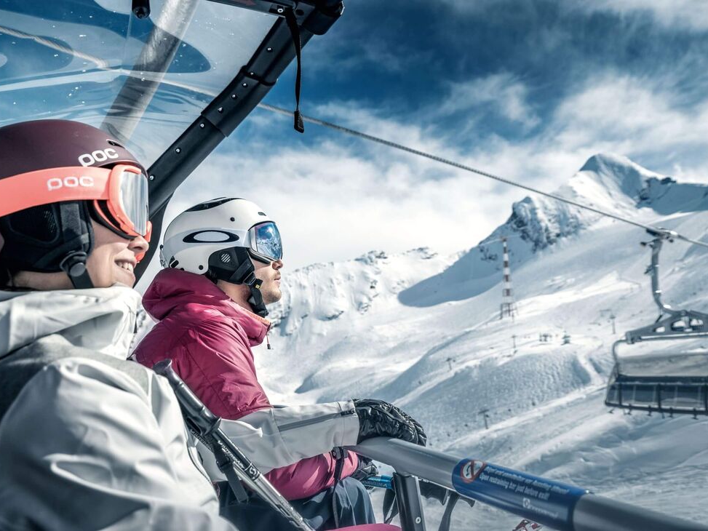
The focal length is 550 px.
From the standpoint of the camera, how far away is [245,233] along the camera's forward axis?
136 inches

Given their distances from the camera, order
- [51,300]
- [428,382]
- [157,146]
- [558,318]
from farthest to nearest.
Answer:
[558,318], [428,382], [157,146], [51,300]

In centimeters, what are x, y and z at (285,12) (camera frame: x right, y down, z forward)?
(-35, -128, 277)

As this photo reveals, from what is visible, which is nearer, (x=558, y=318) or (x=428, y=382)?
(x=428, y=382)

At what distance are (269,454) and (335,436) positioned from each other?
0.27m

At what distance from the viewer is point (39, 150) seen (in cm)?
140

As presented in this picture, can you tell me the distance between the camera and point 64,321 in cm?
113

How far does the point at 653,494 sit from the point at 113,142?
8425 mm

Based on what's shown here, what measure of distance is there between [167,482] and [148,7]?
7.45ft

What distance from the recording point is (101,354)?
1084mm

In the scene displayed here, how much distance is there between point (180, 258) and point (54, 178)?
2.04 meters

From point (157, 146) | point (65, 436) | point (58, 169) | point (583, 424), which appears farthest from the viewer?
point (583, 424)

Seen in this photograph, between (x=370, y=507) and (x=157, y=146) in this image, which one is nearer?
(x=370, y=507)

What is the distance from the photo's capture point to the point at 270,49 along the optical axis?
10.0ft

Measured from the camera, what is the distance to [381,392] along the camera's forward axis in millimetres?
62439

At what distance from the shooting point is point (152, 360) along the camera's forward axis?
8.06 ft

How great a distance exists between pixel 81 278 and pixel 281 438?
113 centimetres

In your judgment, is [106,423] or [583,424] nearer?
[106,423]

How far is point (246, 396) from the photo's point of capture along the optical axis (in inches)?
92.0

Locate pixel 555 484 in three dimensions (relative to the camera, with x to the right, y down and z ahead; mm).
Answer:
(539, 587, 1467)

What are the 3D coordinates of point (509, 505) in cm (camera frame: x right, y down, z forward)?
(45, 69, 158)

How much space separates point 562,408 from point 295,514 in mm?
24847

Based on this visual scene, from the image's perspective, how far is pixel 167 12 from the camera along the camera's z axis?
8.67 feet
